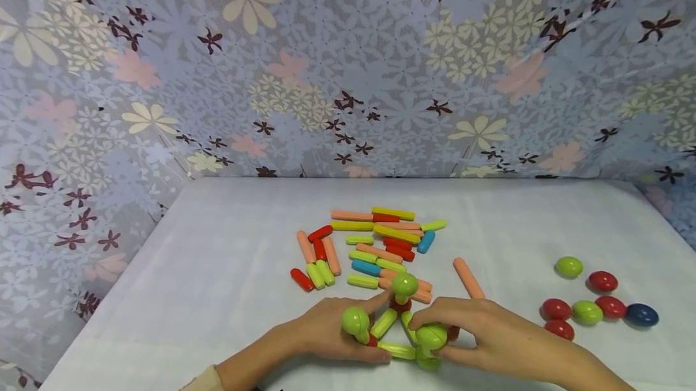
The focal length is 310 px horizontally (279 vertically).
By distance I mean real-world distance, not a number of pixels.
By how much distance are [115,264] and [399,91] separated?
62.3 cm

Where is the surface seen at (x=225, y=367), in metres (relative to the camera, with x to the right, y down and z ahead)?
(-0.149, 0.232, 0.369)

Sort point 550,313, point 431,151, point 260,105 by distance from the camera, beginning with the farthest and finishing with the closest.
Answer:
point 431,151, point 260,105, point 550,313

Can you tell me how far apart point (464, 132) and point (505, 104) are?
0.260 feet

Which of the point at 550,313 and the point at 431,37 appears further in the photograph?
the point at 550,313

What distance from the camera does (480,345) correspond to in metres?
0.327

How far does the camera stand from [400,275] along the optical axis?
41.1 centimetres

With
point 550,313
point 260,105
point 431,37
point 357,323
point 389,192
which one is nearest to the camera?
point 357,323

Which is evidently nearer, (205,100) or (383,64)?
(383,64)

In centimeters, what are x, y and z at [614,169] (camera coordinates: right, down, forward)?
(54.3, -5.8, 64.9)

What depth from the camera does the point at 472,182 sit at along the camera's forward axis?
2.332 ft

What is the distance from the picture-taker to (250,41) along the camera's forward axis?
45.1 cm

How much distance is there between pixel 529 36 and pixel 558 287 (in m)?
0.416

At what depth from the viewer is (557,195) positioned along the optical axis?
0.667 metres

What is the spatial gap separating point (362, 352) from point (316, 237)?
0.250 meters

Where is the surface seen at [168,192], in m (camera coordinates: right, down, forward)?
(-0.426, -0.007, 0.720)

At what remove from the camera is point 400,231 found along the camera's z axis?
1.874 feet

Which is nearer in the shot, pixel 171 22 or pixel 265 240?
pixel 171 22

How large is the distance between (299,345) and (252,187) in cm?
46.6

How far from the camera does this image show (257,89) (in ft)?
1.731

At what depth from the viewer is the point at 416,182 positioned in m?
0.723

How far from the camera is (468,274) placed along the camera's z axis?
0.515 metres

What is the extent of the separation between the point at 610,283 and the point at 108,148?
843 mm
